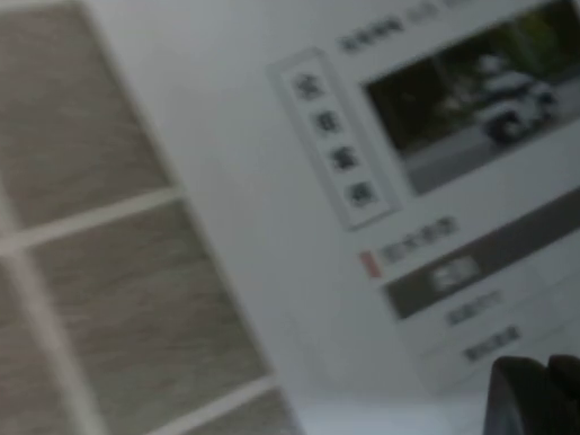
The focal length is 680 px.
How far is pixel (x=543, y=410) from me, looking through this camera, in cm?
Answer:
9.1 cm.
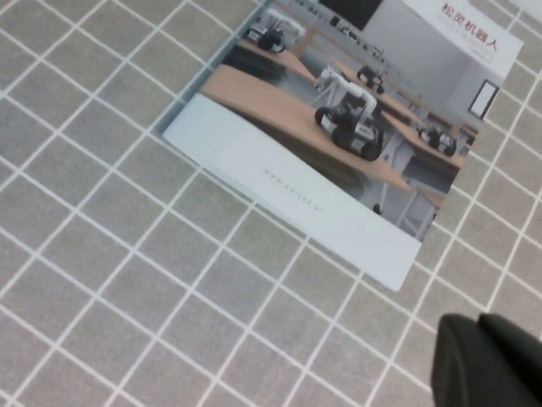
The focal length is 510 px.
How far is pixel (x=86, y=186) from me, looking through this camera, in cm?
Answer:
36.0 cm.
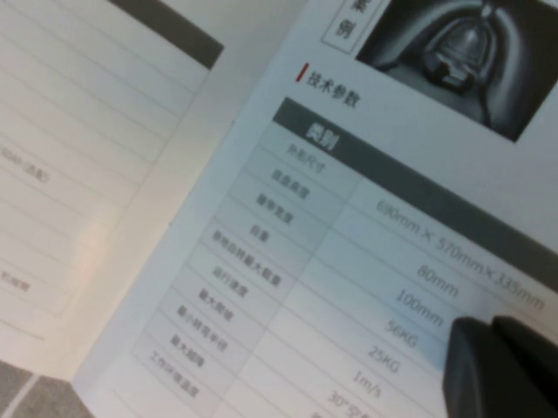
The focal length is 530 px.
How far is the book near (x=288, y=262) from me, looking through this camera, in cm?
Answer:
13.1 cm.
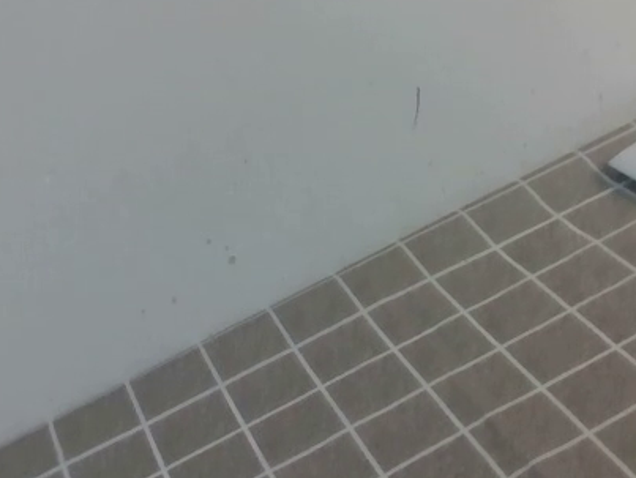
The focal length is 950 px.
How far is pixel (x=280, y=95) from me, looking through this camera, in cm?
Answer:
55.3 cm.
